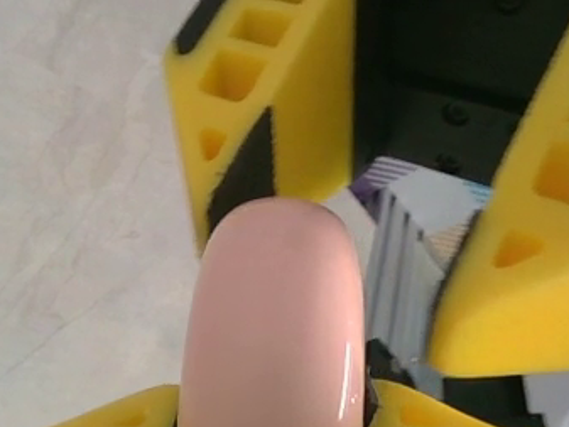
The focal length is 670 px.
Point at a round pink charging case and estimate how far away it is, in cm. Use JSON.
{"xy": [274, 341], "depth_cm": 6.5}
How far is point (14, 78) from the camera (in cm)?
39.9
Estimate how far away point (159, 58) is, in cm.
52.3
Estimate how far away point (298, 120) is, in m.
0.121
